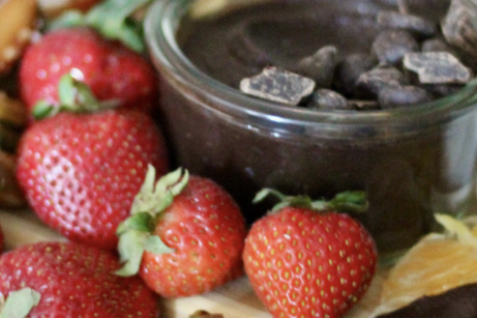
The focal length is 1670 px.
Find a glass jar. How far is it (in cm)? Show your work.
Location: (311, 137)
Opposite edges: (146, 32), (476, 163)
Size in the image = √((476 - 146)² + (163 - 32)²) = 355 px
Physical size ≈ 8.6 cm
Depth = focal length × physical size / size in the image = 1670 × 8.6 / 355 = 40.5 cm
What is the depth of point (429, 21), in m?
0.423
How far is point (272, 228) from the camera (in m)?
0.377
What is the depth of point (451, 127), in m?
0.400
